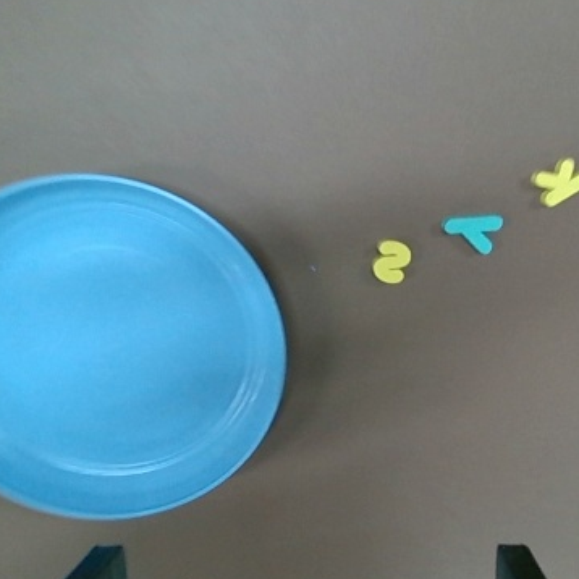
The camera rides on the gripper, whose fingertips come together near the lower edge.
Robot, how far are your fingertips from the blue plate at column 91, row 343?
234 mm
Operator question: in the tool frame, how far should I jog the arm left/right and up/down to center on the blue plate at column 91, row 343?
left by 136 mm, up by 34 mm
